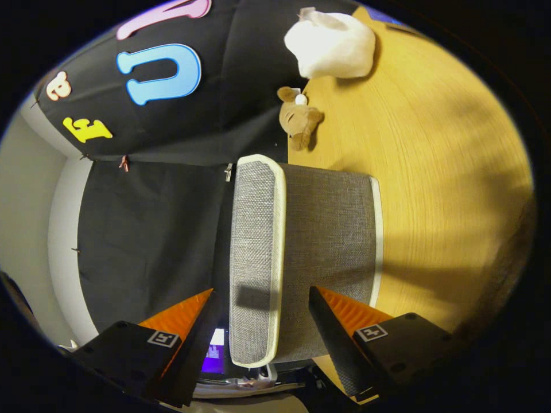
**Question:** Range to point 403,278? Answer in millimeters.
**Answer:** The depth is 157 millimeters.

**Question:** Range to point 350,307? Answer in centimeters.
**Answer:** It's 10.0 centimeters away.

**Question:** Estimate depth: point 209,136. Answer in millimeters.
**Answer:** 844 millimeters or so.

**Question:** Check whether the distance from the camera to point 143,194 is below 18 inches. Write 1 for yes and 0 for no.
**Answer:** 0

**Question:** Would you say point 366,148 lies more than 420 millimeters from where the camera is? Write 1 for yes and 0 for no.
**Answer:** 0

